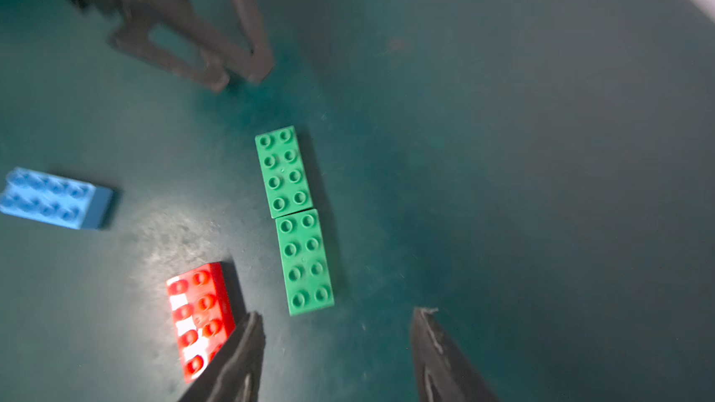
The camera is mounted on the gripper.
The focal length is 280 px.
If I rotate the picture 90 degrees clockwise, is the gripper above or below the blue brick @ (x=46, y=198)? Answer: below
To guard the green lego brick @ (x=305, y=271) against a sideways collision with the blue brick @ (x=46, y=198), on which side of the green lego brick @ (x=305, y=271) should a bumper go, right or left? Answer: left
